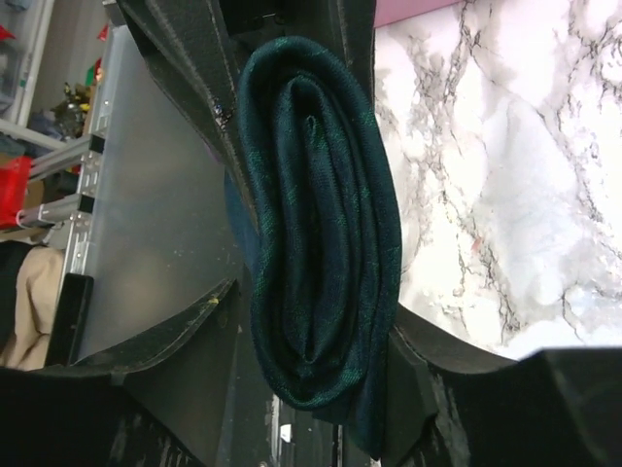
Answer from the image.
The depth of the point at column 114, row 260 is 61.2 centimetres.
The point at column 231, row 67 appears at a camera distance of 8.6 centimetres.
In this image, the depth of the point at column 237, row 41 is roughly 13.1 centimetres.
The point at column 277, row 272 appears at a camera distance of 9.1 centimetres.
The Euclidean distance from the point at column 277, row 272 to the point at column 231, row 67 measures 4.8 centimetres.
